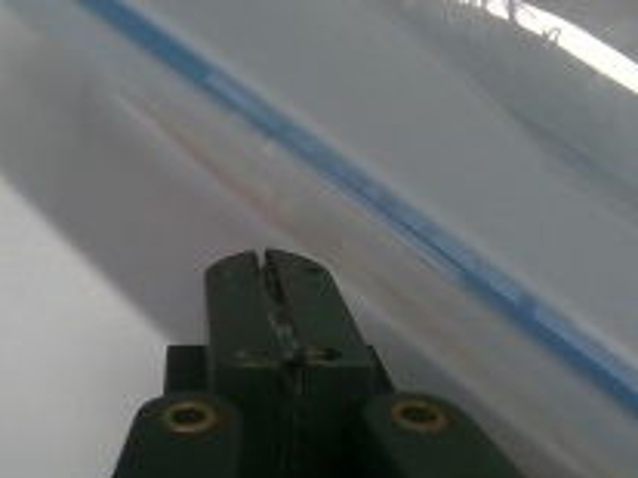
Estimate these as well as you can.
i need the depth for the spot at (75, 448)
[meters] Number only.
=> 0.130
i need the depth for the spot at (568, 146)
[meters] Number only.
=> 0.182
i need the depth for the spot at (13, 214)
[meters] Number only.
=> 0.159
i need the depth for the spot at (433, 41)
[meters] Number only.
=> 0.199
